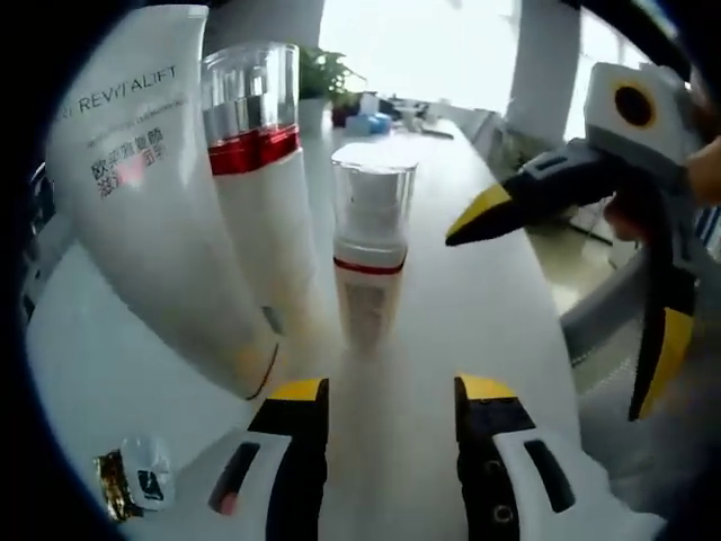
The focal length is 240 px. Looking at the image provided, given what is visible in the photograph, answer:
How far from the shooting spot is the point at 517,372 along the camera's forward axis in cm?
14.2

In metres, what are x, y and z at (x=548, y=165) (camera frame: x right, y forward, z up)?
(0.105, 0.113, 0.071)

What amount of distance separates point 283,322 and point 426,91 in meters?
2.215

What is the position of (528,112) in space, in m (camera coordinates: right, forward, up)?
(1.267, 1.406, 1.431)

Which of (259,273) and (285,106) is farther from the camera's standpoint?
(259,273)

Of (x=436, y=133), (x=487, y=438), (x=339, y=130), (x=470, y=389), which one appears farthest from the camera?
(x=436, y=133)

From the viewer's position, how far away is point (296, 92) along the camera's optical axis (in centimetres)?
7.3

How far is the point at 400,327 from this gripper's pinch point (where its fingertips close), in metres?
0.048

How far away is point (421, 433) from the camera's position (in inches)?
4.50

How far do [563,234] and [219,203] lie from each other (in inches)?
97.49

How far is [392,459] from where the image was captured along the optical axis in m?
0.103

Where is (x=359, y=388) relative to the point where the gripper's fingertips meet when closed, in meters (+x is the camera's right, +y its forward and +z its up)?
(-0.011, 0.009, -0.017)

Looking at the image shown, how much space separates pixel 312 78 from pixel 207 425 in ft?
2.927

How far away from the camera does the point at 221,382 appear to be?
7.4 cm

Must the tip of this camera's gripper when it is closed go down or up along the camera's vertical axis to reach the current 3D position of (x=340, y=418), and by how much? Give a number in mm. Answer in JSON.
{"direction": "down", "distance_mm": 31}

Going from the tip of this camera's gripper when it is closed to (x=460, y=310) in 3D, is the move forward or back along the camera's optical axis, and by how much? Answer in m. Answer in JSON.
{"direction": "forward", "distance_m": 0.057}

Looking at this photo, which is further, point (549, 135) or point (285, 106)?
point (549, 135)

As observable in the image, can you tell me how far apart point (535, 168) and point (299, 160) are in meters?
0.137

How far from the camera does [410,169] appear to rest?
0.238ft

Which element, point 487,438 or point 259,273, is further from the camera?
point 259,273

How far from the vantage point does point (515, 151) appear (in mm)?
1642

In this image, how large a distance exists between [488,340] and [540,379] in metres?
0.053

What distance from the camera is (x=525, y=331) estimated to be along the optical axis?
0.169 m

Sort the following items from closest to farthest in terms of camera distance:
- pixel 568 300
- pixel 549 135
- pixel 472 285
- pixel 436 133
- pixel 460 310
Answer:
1. pixel 460 310
2. pixel 472 285
3. pixel 436 133
4. pixel 568 300
5. pixel 549 135

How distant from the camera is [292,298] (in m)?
0.117

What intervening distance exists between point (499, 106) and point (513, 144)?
382 mm

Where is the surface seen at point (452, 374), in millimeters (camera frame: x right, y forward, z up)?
(45, 143, -64)
